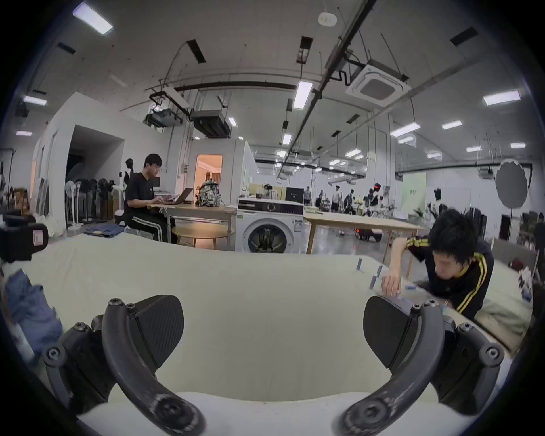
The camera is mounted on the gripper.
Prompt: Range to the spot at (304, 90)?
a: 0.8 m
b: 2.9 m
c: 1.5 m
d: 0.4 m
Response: b

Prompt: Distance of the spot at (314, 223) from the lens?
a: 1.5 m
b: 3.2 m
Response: a

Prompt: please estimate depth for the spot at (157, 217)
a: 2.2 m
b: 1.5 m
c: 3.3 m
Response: b

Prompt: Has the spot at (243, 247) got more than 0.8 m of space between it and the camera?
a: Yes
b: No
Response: a

